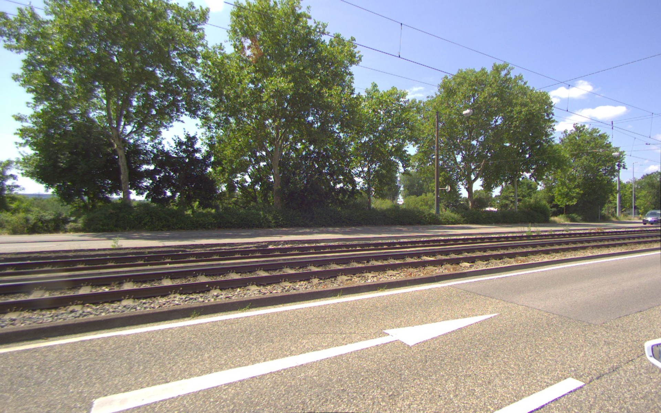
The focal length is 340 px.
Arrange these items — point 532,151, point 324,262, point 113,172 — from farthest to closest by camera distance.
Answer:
point 532,151 → point 113,172 → point 324,262

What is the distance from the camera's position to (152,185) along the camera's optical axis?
2338 cm

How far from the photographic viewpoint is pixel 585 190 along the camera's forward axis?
5485cm

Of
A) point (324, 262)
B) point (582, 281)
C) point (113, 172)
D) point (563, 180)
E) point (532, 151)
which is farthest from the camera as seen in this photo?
point (563, 180)

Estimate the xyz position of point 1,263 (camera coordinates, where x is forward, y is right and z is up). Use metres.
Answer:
(8.00, -7.83, -1.23)

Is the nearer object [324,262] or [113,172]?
[324,262]

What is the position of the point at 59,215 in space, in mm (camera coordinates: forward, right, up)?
(19147, -15432, -380)

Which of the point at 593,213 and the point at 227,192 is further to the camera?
the point at 593,213

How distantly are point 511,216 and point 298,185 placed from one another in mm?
29115

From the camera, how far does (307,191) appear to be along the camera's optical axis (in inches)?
1178

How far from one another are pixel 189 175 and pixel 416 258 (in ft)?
63.8

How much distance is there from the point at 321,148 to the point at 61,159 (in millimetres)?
20149

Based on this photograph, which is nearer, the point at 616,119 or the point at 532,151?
the point at 616,119

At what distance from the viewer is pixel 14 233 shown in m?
17.1

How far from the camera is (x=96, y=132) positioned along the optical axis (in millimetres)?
23207

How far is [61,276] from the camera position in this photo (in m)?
6.64

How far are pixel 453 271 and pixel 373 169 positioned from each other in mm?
23347

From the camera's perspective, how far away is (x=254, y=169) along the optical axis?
41228 mm

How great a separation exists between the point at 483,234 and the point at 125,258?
15727 mm

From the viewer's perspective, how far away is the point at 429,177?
41915mm

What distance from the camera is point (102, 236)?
52.6 ft

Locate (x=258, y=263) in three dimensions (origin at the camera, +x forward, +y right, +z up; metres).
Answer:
(8.11, -1.77, -1.24)

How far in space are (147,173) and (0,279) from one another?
18.0 metres
